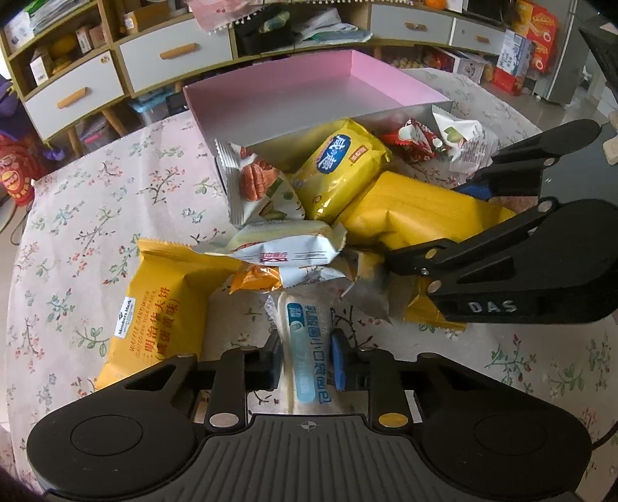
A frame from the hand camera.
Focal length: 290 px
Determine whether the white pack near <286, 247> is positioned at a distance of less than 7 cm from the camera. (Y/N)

N

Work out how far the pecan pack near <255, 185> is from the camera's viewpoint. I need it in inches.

6.4 in

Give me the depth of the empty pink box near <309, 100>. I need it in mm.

320 mm

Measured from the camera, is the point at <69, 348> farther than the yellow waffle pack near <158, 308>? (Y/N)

Y

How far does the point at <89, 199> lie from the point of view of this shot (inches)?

9.8 in

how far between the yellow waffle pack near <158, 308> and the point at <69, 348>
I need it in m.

0.120 m

